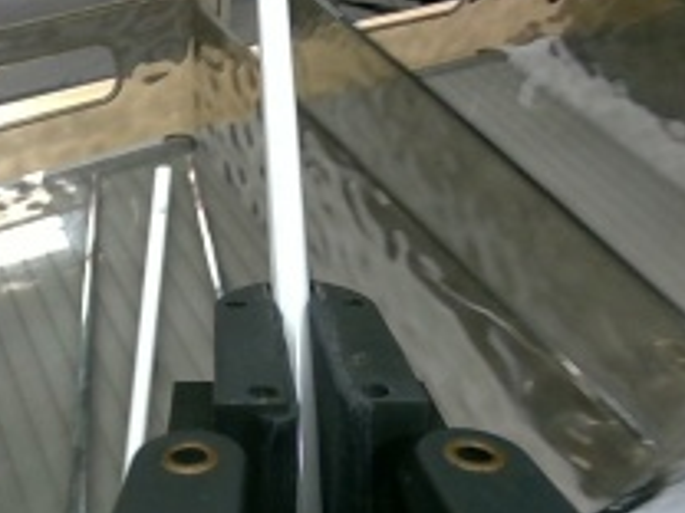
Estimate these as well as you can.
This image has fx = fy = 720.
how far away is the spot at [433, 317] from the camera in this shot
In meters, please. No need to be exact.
0.23
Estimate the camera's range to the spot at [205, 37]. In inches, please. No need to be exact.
12
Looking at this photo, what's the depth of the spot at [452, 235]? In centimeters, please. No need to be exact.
28
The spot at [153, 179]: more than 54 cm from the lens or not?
No.
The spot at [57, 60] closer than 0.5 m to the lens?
Yes.
